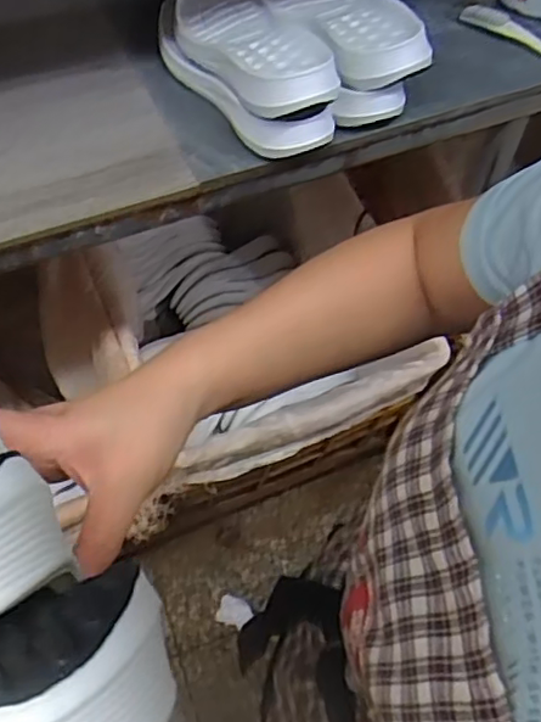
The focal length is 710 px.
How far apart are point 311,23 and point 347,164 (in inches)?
6.09

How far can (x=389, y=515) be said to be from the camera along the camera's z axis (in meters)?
0.32

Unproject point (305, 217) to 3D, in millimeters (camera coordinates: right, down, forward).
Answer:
(69, -281, 1383)

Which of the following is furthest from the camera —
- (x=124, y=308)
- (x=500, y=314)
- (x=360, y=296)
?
(x=124, y=308)

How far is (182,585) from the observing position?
4.759 feet

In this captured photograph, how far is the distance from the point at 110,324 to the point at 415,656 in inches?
34.75

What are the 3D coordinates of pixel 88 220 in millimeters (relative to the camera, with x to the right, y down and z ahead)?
(-167, -128, 645)

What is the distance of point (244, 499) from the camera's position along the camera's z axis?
142.5 centimetres

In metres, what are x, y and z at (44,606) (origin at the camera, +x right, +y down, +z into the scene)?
(-0.062, 0.067, 0.199)

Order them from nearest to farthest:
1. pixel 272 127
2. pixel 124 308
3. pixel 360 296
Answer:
pixel 360 296, pixel 272 127, pixel 124 308

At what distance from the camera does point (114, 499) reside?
334 millimetres

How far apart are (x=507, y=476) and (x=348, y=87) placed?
501 millimetres

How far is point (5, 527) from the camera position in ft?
0.68

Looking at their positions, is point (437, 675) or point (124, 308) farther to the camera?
point (124, 308)

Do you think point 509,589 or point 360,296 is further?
point 360,296

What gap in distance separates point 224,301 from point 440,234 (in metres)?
1.03

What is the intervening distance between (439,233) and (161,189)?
326 mm

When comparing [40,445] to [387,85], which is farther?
[387,85]

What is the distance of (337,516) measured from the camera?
1544 mm

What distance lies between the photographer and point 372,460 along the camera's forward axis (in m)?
1.56

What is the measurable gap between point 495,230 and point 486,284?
1.13 inches

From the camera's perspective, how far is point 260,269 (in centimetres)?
147.9

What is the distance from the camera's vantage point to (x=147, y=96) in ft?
2.44
